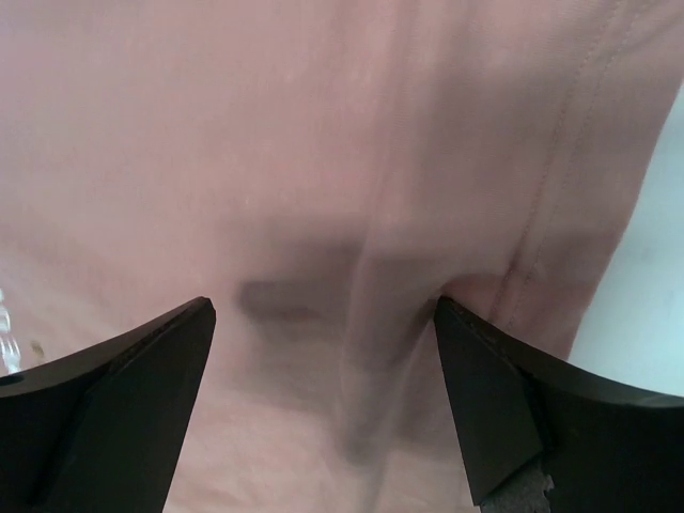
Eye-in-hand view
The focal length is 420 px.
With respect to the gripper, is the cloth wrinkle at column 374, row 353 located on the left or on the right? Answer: right
